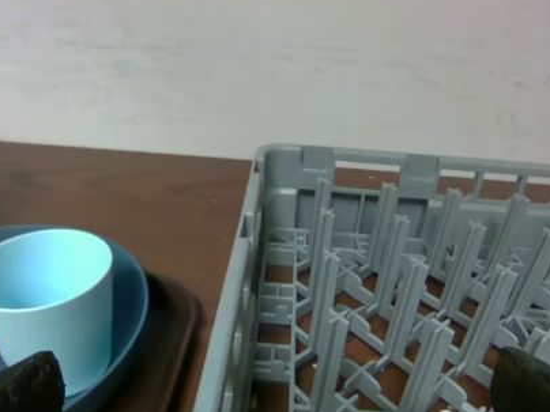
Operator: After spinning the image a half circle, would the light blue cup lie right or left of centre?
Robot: Right.
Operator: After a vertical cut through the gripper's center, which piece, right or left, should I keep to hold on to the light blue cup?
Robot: Left.
